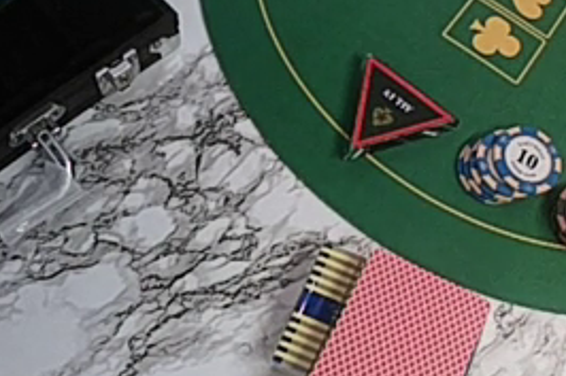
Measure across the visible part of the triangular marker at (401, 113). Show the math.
Actual size ≈ 5.5 cm
Edge pixels: (359, 106), (455, 124)
Size in the image = √((455 - 359)² + (124 - 106)²) = 98 px
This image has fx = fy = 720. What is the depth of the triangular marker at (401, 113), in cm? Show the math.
Depth = focal length · actual size / size in the image = 720 · 5.5 / 98 = 40.4 cm
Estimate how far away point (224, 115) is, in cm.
40.6
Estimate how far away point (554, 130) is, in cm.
38.5
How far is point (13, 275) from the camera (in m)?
0.373
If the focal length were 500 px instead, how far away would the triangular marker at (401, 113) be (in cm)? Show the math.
Depth = focal length · actual size / size in the image = 500 · 5.5 / 98 = 28.1 cm
